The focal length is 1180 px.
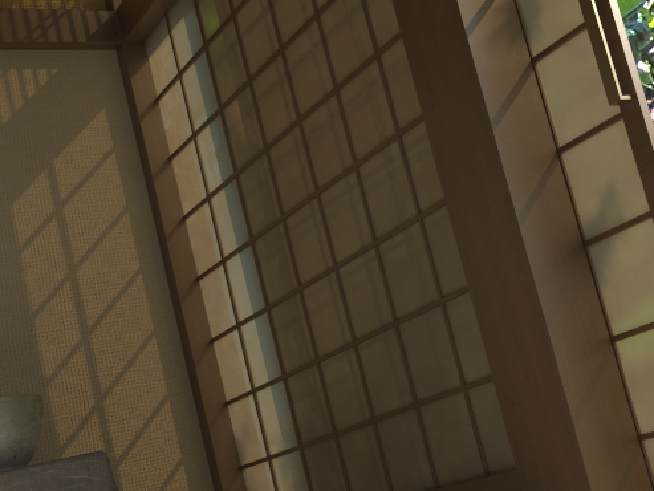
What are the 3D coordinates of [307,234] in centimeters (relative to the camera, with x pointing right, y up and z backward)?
(-6, 4, -391)

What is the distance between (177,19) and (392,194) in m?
1.54

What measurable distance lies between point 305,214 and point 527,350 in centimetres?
125

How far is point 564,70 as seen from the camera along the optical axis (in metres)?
2.93

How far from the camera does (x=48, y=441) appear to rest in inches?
169

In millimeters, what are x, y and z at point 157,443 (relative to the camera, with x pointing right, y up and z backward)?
(-627, -740, -4474)

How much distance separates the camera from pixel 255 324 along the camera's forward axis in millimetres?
4292

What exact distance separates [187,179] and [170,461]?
108cm

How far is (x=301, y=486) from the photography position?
411 cm

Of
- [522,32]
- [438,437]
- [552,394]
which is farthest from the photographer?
[438,437]

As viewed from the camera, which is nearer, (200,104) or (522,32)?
(522,32)

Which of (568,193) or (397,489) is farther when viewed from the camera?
(397,489)

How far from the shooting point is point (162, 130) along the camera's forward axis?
4.79 metres

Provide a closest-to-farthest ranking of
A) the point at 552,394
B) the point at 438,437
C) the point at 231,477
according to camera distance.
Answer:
the point at 552,394, the point at 438,437, the point at 231,477

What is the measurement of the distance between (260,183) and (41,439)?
1.20 metres

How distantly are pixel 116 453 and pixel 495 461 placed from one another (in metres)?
1.75

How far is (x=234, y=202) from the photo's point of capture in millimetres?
4337

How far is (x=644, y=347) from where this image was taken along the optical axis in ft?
9.11

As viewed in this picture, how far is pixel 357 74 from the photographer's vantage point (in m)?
3.55

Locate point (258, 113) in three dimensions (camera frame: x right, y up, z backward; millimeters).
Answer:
(-232, 452, -4102)

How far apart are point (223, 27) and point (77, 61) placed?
2.69 feet

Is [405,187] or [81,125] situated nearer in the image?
[405,187]

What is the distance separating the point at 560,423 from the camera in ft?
9.07
